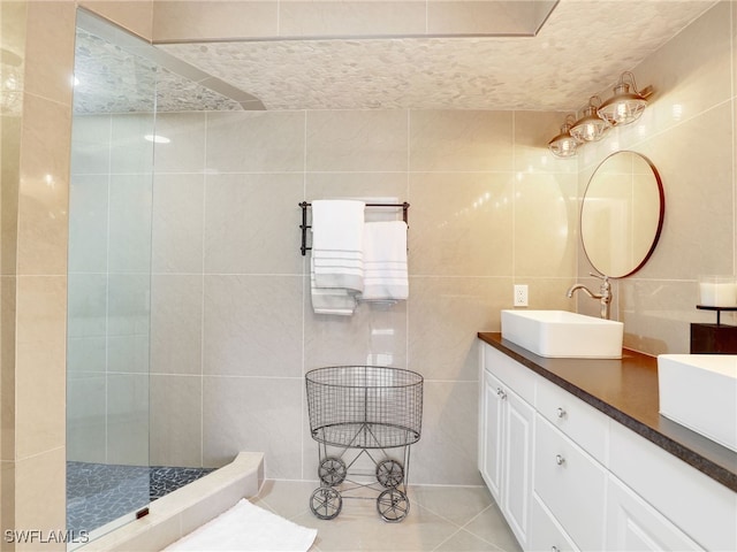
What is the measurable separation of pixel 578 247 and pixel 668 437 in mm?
1517

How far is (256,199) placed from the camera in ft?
7.02

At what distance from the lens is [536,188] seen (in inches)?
82.7

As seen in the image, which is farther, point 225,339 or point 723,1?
point 225,339

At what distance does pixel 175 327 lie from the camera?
2.16 metres

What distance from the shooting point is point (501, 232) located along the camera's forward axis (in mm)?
2096

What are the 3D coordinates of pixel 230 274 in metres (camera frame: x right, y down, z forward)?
(-0.77, -0.01, 2.15)

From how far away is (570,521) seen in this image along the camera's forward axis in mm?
1109

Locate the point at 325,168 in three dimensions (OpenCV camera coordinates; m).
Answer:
(-0.24, -0.59, 2.12)

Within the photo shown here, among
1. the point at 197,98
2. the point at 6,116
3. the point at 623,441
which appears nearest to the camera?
the point at 623,441

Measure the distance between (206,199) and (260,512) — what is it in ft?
5.33

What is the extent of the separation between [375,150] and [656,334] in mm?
1535

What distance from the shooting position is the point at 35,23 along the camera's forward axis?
1226 millimetres

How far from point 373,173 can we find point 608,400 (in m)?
1.55

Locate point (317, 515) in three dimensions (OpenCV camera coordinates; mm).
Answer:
(-241, 1129, 1818)

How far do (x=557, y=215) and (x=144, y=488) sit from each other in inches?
92.7

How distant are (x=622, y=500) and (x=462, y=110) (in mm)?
1857

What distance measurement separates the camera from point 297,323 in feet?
6.98

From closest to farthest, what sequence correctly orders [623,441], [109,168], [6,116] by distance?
[623,441], [6,116], [109,168]

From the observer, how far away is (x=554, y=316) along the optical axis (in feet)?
6.30

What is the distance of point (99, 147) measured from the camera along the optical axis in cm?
146

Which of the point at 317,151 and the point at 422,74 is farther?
the point at 317,151

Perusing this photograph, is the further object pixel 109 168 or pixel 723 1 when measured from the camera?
pixel 109 168
